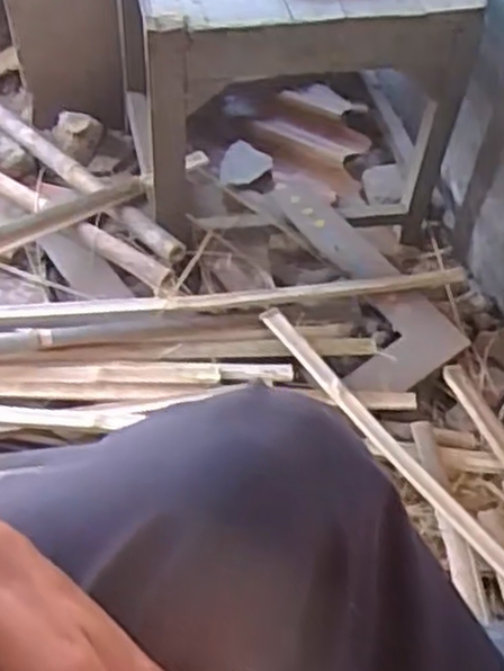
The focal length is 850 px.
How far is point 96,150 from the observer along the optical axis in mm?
1459

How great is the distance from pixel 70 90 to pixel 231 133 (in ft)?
0.992

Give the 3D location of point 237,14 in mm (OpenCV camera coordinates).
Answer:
(-17, -388, 1008)

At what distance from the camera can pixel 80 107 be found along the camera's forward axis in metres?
1.510

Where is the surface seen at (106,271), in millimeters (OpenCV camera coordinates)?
(-220, -96, 1272)

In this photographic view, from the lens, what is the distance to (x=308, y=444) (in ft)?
1.486

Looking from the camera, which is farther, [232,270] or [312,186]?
[312,186]

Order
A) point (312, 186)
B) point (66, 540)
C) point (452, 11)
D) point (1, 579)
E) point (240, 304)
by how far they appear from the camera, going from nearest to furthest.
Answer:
point (1, 579) < point (66, 540) < point (452, 11) < point (240, 304) < point (312, 186)

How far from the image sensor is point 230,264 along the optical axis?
1269mm

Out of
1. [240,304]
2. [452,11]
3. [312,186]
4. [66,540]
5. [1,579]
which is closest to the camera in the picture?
[1,579]

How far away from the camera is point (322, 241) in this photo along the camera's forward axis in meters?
1.288

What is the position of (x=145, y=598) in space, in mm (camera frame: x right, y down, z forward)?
(-58, 143, 471)

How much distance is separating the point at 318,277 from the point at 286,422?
33.30 inches

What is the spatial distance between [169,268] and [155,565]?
2.629ft

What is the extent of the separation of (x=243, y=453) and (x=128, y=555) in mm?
83

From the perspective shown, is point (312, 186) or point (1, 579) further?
point (312, 186)

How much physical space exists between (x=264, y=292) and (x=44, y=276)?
0.343 meters

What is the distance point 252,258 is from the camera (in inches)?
50.74

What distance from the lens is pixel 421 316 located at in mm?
1217

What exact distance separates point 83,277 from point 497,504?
65.8 cm

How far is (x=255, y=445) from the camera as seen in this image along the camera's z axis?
1.499 feet

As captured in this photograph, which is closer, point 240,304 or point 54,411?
point 54,411

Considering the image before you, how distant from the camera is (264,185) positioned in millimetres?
1428
